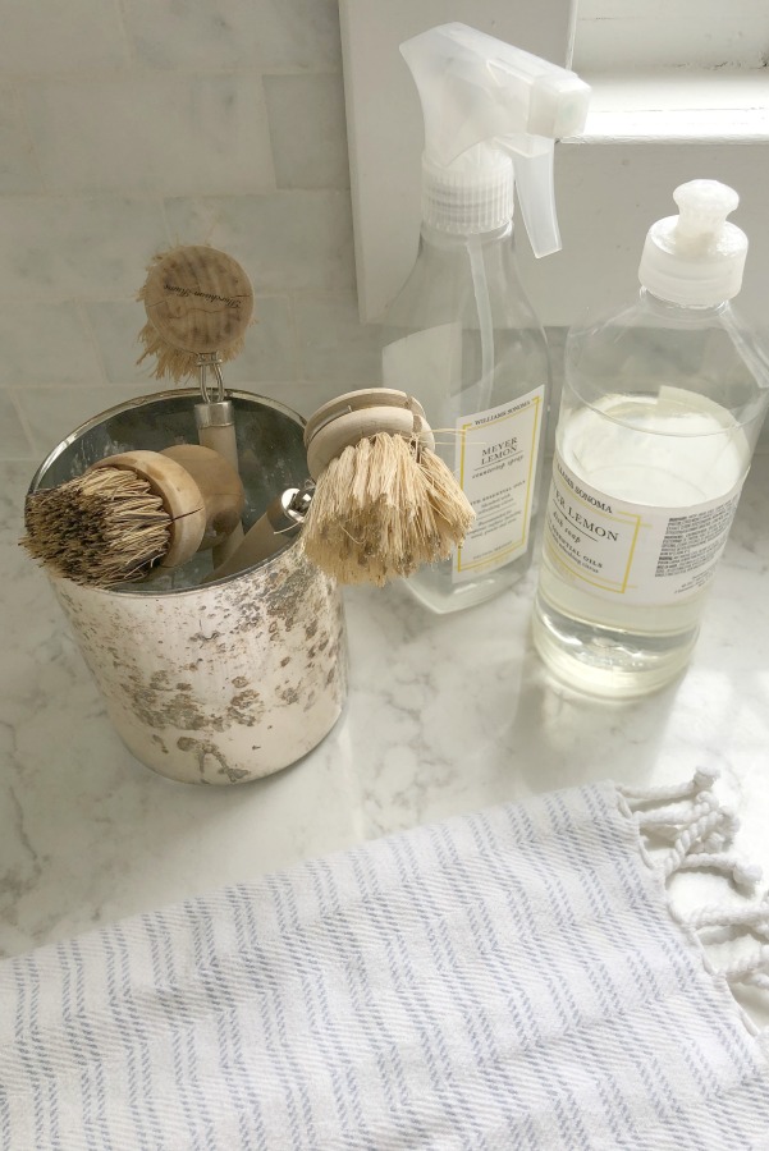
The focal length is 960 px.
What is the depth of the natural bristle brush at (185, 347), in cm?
37.0
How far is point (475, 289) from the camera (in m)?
0.444
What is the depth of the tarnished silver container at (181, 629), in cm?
40.4
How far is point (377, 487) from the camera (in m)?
0.317
